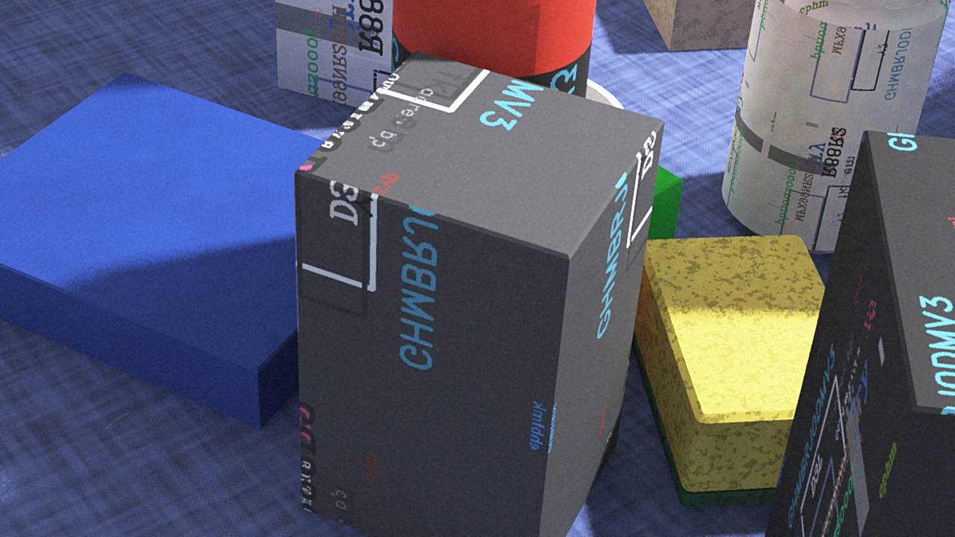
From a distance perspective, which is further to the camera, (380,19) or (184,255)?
(380,19)

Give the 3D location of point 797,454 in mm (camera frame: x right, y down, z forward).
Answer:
(85, 49, 413)

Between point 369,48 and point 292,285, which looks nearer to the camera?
point 292,285

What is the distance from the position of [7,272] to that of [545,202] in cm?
21.2

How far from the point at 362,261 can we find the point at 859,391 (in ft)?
0.422

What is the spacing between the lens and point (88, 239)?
1.707ft

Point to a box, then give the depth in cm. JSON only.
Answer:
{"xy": [468, 302], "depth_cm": 38.8}

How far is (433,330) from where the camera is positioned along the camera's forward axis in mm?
399

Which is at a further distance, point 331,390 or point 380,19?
point 380,19

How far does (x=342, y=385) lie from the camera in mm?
425

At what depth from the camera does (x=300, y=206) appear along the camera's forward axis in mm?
394

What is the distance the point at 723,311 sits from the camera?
0.487 meters

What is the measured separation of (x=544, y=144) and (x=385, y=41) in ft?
0.739

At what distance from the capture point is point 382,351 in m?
0.411

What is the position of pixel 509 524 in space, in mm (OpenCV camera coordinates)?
(9, 71, 428)

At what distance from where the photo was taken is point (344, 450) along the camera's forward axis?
440 mm

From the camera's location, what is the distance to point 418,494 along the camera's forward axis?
1.436 ft

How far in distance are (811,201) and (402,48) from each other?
17.8 cm
